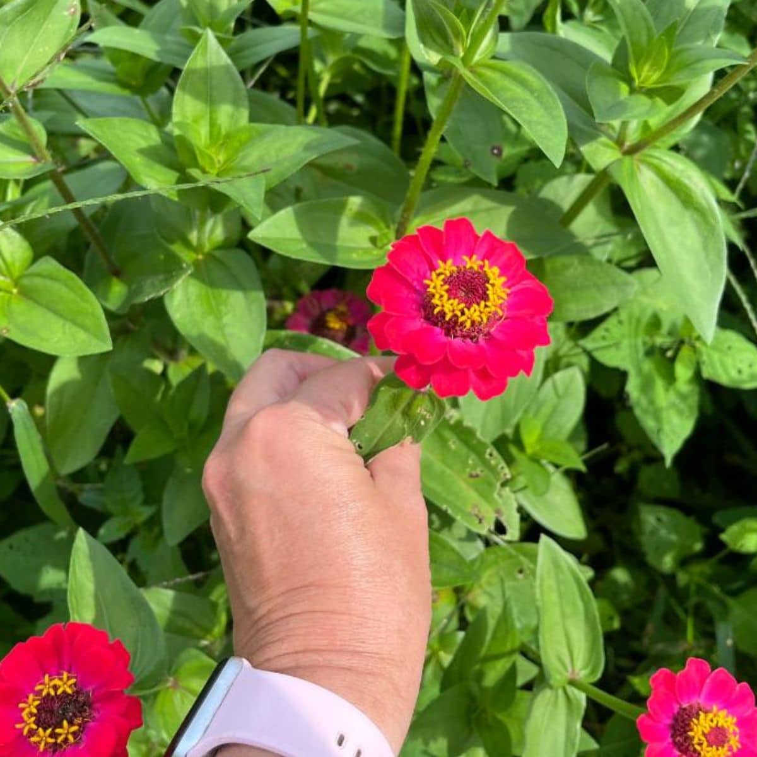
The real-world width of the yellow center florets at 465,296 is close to 0.03 m.
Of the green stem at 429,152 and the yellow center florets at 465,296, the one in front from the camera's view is the yellow center florets.
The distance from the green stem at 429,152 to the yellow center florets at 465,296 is 0.08 m.
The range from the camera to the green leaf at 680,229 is 0.46 m.
